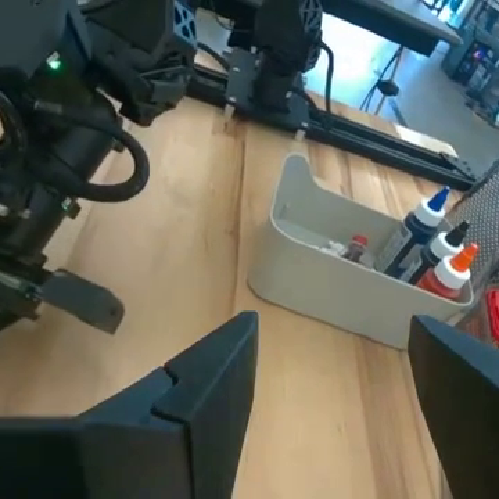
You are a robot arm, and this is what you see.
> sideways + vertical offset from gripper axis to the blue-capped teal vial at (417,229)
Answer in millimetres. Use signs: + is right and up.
(105, -82)
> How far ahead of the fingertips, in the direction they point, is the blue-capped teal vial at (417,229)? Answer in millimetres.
336
